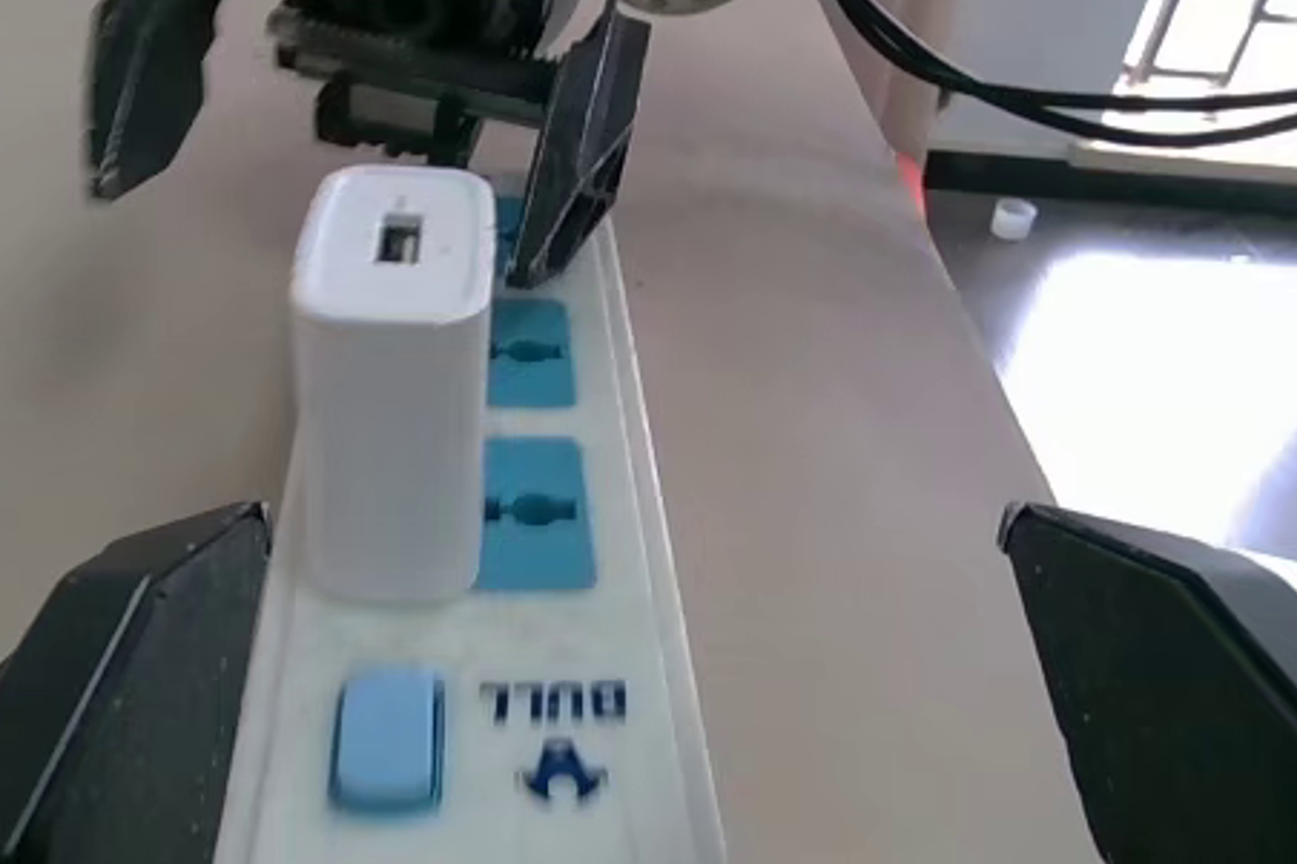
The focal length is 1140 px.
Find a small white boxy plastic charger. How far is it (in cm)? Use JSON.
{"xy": [394, 380], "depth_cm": 13.3}
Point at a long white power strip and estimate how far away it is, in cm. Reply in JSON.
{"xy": [517, 713], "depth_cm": 14.2}
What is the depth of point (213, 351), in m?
0.248
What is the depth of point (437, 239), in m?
0.141
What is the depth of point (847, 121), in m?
0.363
